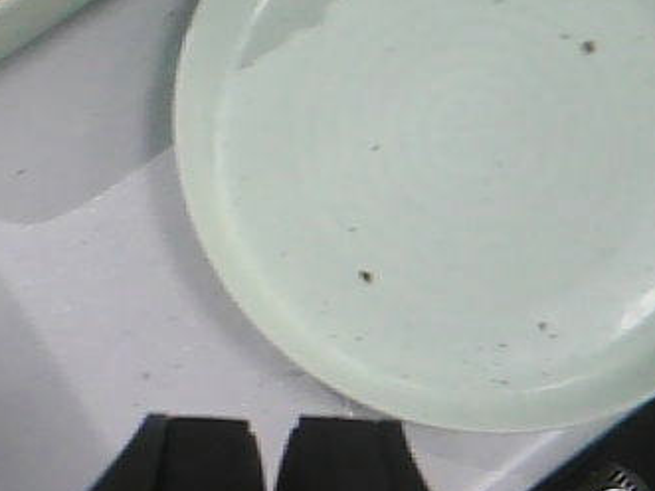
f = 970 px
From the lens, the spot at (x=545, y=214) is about 31 centimetres away.
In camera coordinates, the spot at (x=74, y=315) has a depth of 31 centimetres.
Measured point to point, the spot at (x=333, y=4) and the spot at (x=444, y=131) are 5 centimetres apart.
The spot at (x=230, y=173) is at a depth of 31 centimetres.
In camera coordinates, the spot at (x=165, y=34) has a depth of 32 centimetres.
